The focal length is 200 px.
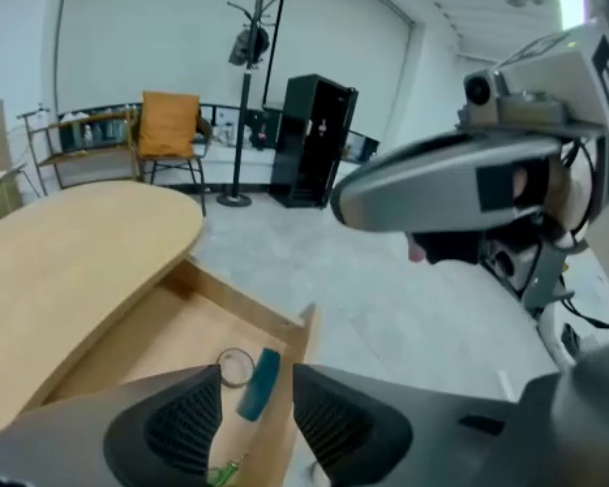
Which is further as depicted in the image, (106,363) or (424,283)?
(424,283)

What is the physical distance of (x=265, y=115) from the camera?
1.660 meters

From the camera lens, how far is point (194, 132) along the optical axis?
46.72 inches

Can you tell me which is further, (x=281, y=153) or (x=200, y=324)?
(x=281, y=153)

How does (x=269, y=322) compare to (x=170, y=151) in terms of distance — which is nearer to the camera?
(x=269, y=322)

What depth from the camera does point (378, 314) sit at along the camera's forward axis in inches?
36.25

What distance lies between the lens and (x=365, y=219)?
3.64 inches

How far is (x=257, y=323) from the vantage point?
314mm

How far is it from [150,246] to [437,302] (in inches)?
58.58

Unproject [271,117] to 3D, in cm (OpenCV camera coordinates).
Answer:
(-25.5, -117.1, 169.1)

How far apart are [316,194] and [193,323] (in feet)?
5.822

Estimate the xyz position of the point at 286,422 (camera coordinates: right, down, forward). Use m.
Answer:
(-0.010, 0.192, 0.163)

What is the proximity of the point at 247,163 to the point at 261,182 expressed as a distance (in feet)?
0.799

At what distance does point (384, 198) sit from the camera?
84 mm

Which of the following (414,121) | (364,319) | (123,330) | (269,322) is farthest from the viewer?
(414,121)

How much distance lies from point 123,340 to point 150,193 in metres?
0.323

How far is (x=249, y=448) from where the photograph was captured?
0.163m

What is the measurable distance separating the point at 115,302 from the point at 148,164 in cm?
162.0

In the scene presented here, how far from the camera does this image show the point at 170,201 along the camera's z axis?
0.339m

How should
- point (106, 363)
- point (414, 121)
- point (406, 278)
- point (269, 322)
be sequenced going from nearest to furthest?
1. point (106, 363)
2. point (269, 322)
3. point (406, 278)
4. point (414, 121)

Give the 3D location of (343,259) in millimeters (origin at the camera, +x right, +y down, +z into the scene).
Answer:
(246, 99, 1255)

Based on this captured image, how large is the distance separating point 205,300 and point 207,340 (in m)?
0.073

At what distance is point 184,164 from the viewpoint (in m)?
1.383
